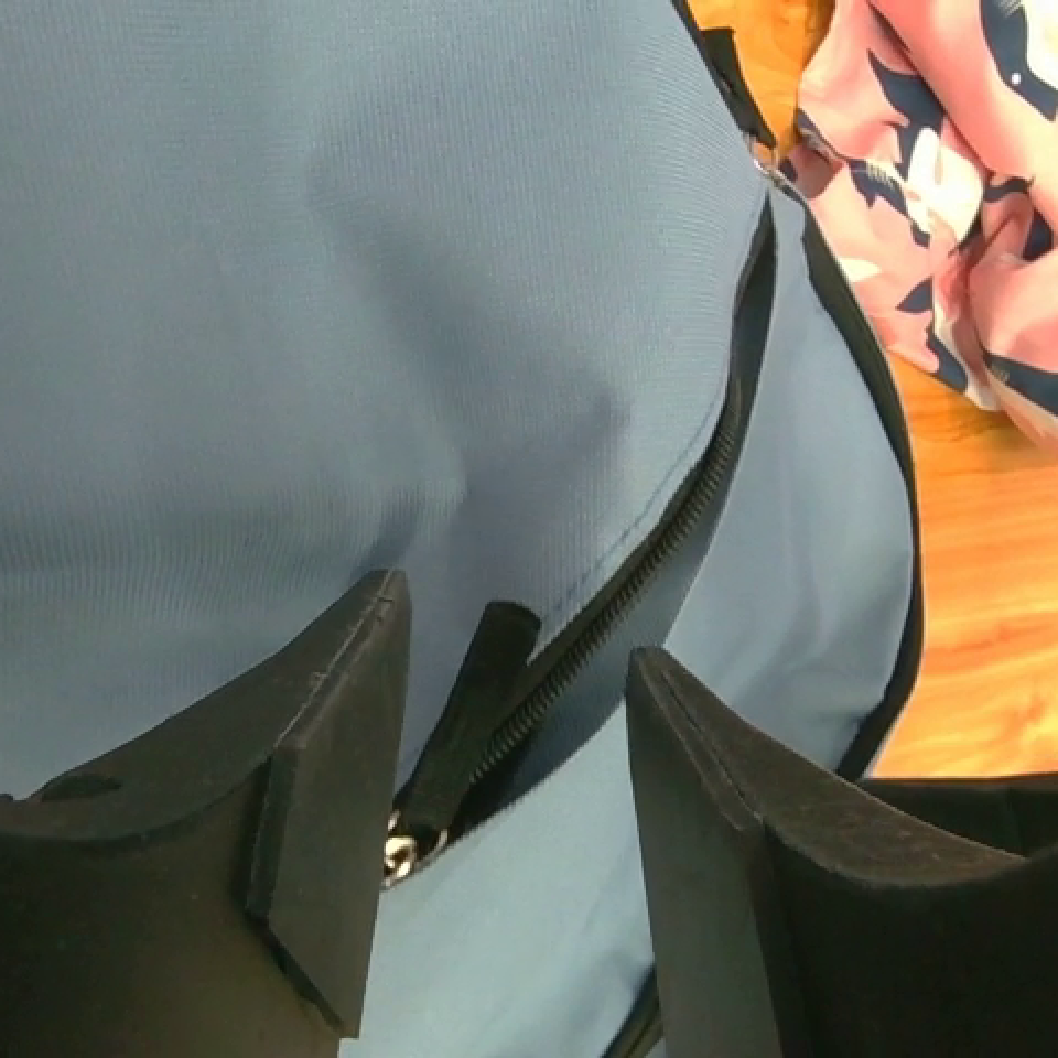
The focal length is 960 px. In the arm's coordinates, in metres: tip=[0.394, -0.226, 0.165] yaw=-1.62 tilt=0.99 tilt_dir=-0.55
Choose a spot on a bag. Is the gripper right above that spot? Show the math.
Bag: at (131, 314)
Going straight down, the gripper lands at: (460, 643)
Gap right in the image: about -0.050 m
Gap up in the image: about 0.051 m
Image right, in the arm's axes = (cos(yaw), sin(yaw)) = (cos(-1.62), sin(-1.62)) = (-0.049, -0.999)
Image up, in the arm's axes = (-sin(yaw), cos(yaw)) = (0.999, -0.049)
Move = gap right * image right + gap up * image up = -0.050 * (-0.049, -0.999) + 0.051 * (0.999, -0.049) = (0.053, 0.047) m
Target = tip + move = (0.394, -0.226) + (0.053, 0.047) = (0.447, -0.179) m
Distance to move = sqrt(0.053^2 + 0.047^2) = 0.071 m
Lined up (within 0.02 m)? 0.071 >= 0.02, so no
